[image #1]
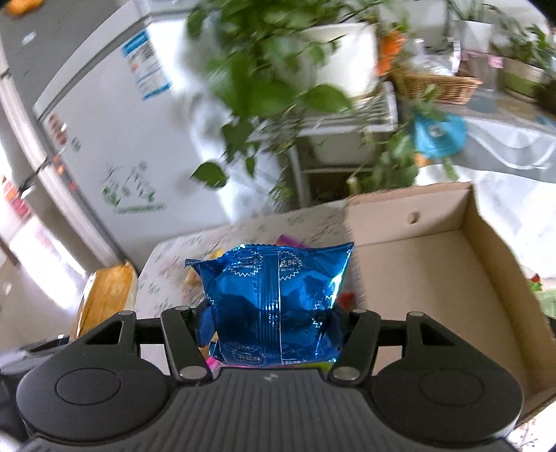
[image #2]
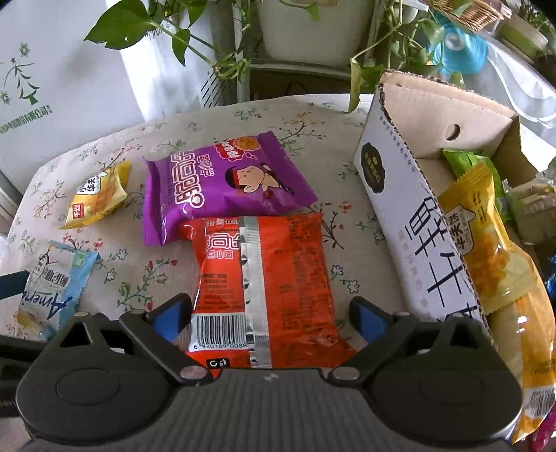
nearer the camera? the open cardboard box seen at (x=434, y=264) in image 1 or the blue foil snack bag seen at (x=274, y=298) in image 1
In the depth comparison of the open cardboard box seen at (x=434, y=264) in image 1 and the blue foil snack bag seen at (x=274, y=298) in image 1, the closer one is the blue foil snack bag.
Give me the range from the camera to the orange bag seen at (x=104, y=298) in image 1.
The camera sees the orange bag seen at (x=104, y=298) in image 1 at a depth of 19.4 centimeters.
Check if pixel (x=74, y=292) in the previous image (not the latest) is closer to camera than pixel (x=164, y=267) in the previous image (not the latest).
no
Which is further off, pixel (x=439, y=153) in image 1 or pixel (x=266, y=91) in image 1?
Ranking pixel (x=439, y=153) in image 1 and pixel (x=266, y=91) in image 1 by depth, the farther comes out as pixel (x=439, y=153) in image 1.
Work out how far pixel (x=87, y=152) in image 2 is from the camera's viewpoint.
The distance between the camera and pixel (x=87, y=152) in image 2 comes out to 24.3 centimeters.
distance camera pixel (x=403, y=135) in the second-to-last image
From where the picture was taken, pixel (x=403, y=135) in the second-to-last image is about 31.3 centimeters away.
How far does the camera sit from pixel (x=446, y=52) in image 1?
From the lens, pixel (x=446, y=52) in image 1 is about 34.6 centimeters away.
